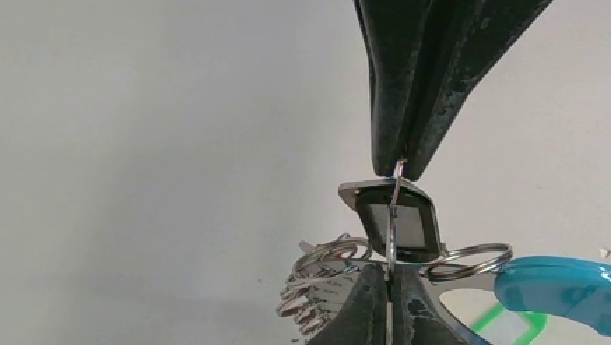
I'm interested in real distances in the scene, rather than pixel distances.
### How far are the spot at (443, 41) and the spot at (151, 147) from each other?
290 mm

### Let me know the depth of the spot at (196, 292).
Close to 322 mm.

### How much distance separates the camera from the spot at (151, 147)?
I'd say 379 mm.

